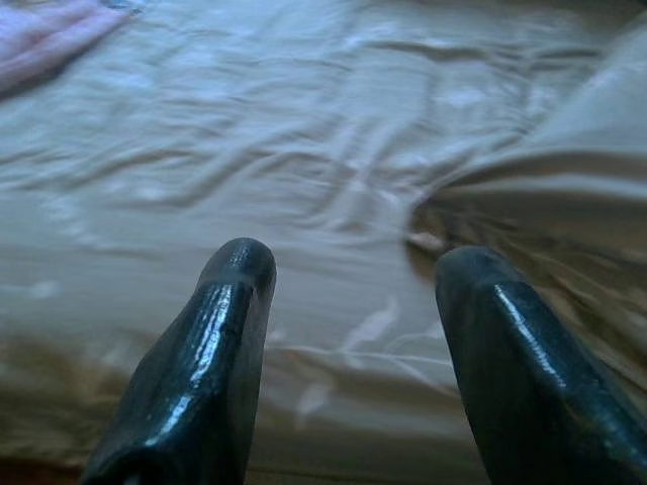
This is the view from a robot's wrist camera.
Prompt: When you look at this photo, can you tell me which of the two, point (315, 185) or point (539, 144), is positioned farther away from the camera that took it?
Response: Point (315, 185).

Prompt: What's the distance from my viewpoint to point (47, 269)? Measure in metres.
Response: 0.389 metres.

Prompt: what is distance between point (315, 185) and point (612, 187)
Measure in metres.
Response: 0.286 metres.

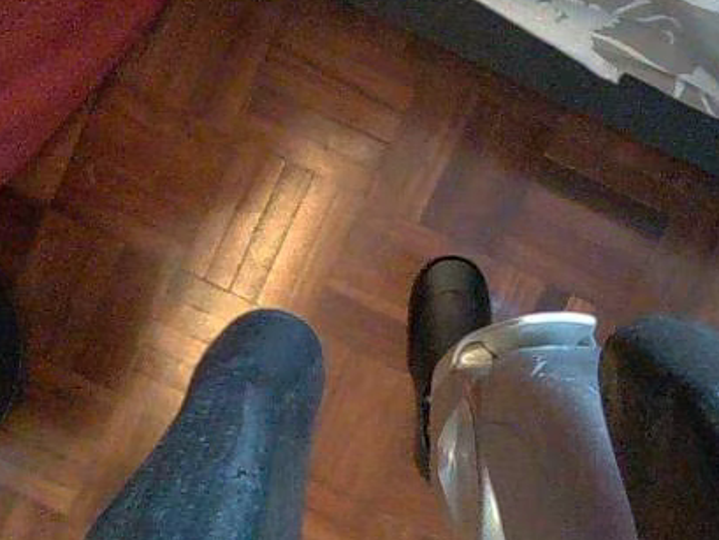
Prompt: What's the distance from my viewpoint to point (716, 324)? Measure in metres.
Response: 0.607 metres.

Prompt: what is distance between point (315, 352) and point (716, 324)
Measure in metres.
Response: 0.604 metres.

